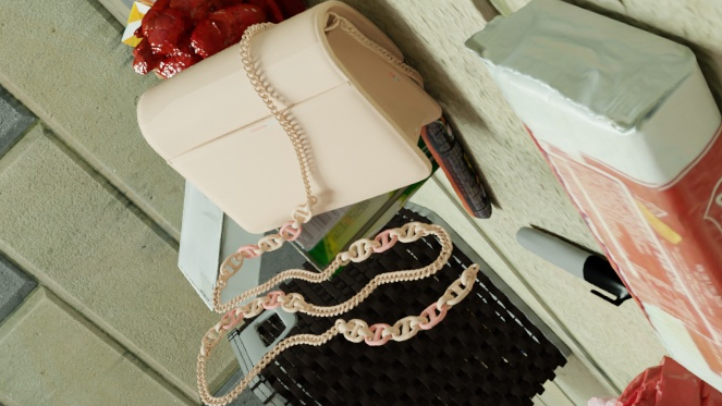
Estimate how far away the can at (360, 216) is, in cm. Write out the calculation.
Endpoints: (304, 256), (433, 159)
Physical size ≈ 10.9 cm
Size in the image = √((433 - 304)² + (256 - 159)²) = 161 px
Focal length ≈ 1000 px
Depth = focal length · physical size / size in the image = 1000 · 10.9 / 161 = 67.7 cm
